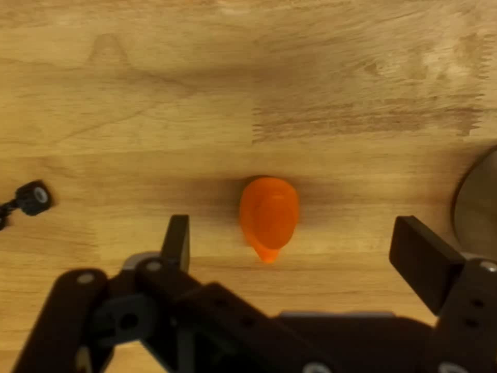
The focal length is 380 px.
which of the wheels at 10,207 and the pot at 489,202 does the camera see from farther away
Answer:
The wheels
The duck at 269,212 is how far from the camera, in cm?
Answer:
22.5 centimetres
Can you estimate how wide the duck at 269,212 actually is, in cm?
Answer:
3.7 centimetres
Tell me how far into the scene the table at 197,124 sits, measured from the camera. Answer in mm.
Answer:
237 millimetres
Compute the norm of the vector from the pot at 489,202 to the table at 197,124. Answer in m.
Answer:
0.173 metres
